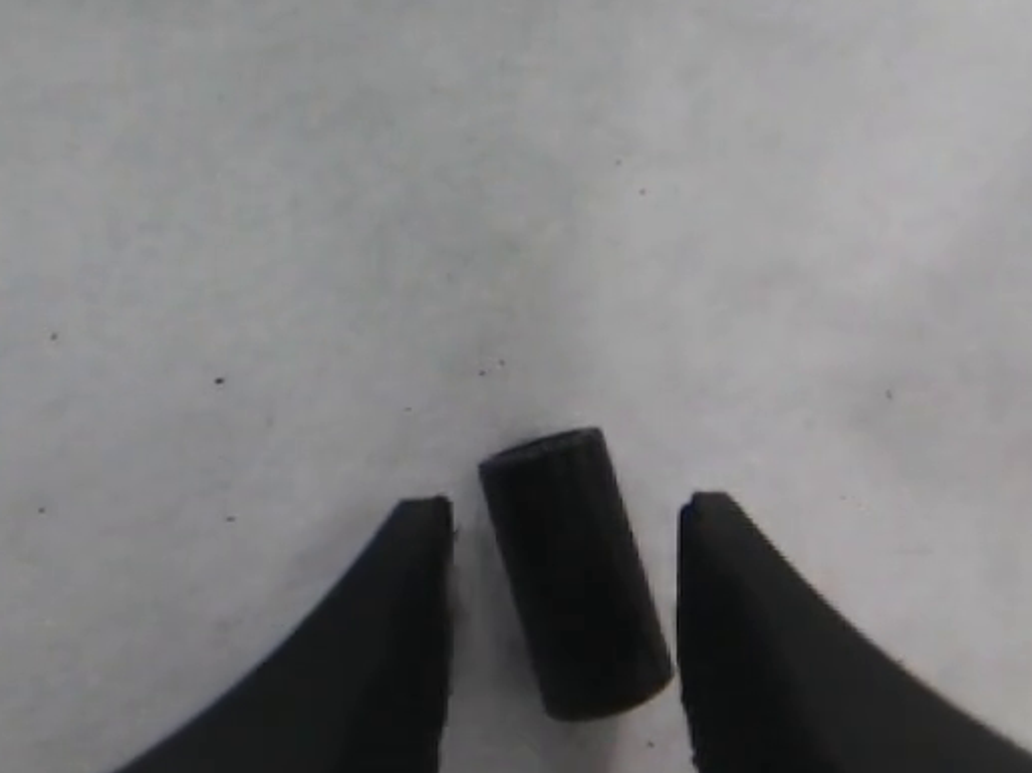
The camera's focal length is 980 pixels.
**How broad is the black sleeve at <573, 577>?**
0.017m.

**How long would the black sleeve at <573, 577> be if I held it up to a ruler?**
0.034m.

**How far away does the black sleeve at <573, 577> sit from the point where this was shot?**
0.121m.

